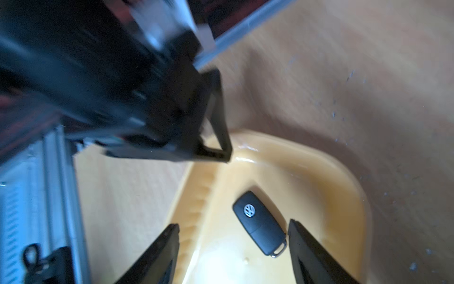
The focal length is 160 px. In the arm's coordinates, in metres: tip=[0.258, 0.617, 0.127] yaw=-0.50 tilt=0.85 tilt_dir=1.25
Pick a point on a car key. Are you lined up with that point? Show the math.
Car key: at (260, 222)
Going straight down, the gripper lands at: (246, 220)
Gap right in the picture ≈ 0.015 m
Gap up in the picture ≈ -0.002 m
Picture right, in the arm's axes = (cos(yaw), sin(yaw)) = (cos(-0.50), sin(-0.50)) = (0.878, -0.479)
Picture up, in the arm's axes = (-sin(yaw), cos(yaw)) = (0.479, 0.878)
Move = gap right × picture right + gap up × picture up = 0.015 × (0.878, -0.479) + (-0.002) × (0.479, 0.878) = (0.012, -0.009) m
Goal = tip + move = (0.258, 0.617) + (0.012, -0.009) = (0.270, 0.608) m
Distance to move = √(0.012² + (-0.009)²) = 0.015 m
Lined up (within 0.02 m)? 0.015 < 0.02, so yes
